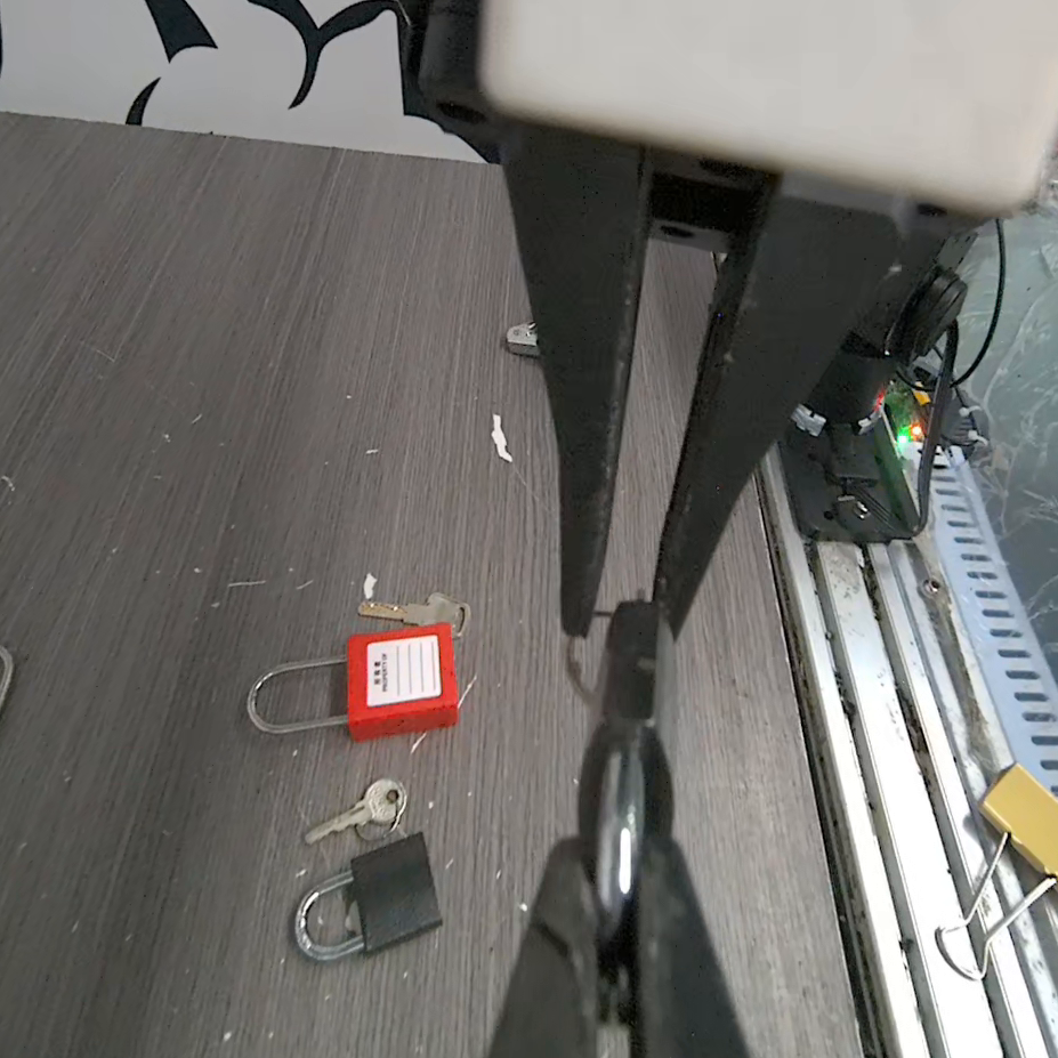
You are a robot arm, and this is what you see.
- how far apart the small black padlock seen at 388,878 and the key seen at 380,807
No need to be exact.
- About 3cm, straight-line.
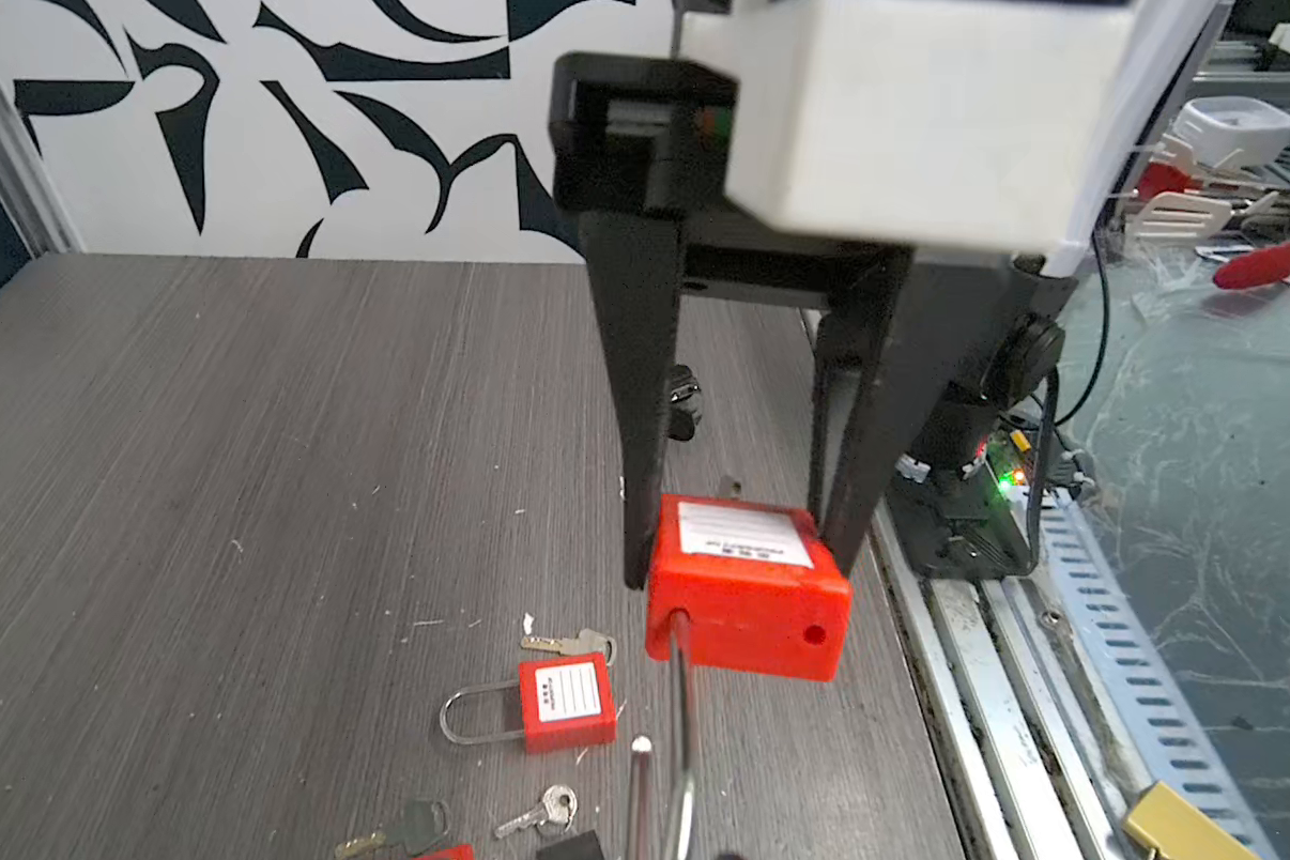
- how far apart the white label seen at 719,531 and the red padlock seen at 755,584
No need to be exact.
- About 2cm, straight-line.
